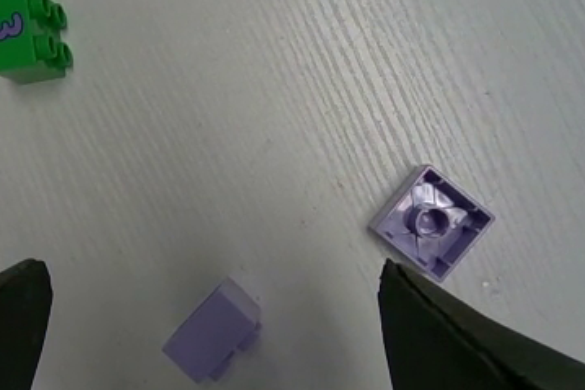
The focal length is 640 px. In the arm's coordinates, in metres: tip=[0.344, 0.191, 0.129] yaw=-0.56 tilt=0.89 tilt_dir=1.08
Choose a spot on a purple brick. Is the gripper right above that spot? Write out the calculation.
Purple brick: pixel (224, 327)
Spot straight below the gripper: (246, 244)
Gap right in the picture ≈ -0.006 m
Gap up in the picture ≈ -0.028 m
Picture right, in the arm's axes = (cos(yaw), sin(yaw)) = (cos(-0.56), sin(-0.56)) = (0.847, -0.531)
Picture up, in the arm's axes = (-sin(yaw), cos(yaw)) = (0.531, 0.847)
Move = gap right × picture right + gap up × picture up = -0.006 × (0.847, -0.531) + (-0.028) × (0.531, 0.847) = (-0.020, -0.021) m
New position = tip + move = (0.344, 0.191) + (-0.020, -0.021) = (0.324, 0.170) m
Distance to move = √((-0.020)² + (-0.021)²) = 0.029 m
Lined up (within 0.02 m)? 0.029 ≥ 0.02, so no
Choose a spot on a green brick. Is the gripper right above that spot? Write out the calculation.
Green brick: pixel (23, 23)
Spot straight below the gripper: (246, 244)
Gap right in the picture ≈ -0.082 m
Gap up in the picture ≈ 0.083 m
Picture right, in the arm's axes = (cos(yaw), sin(yaw)) = (cos(-0.56), sin(-0.56)) = (0.847, -0.531)
Picture up, in the arm's axes = (-sin(yaw), cos(yaw)) = (0.531, 0.847)
Move = gap right × picture right + gap up × picture up = -0.082 × (0.847, -0.531) + 0.083 × (0.531, 0.847) = (-0.025, 0.114) m
New position = tip + move = (0.344, 0.191) + (-0.025, 0.114) = (0.319, 0.305) m
Distance to move = √((-0.025)² + 0.114²) = 0.117 m
Lined up (within 0.02 m)? 0.117 ≥ 0.02, so no
